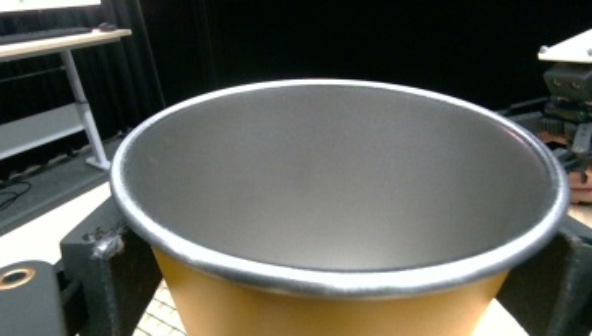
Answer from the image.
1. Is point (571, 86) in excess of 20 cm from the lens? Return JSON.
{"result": true}
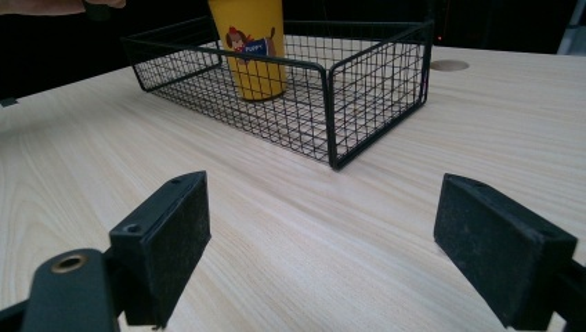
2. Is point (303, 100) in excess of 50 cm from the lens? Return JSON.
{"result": false}
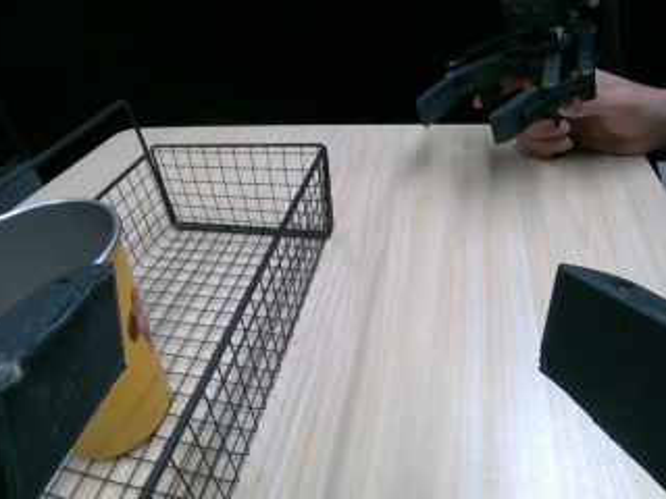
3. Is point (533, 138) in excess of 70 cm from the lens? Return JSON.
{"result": false}
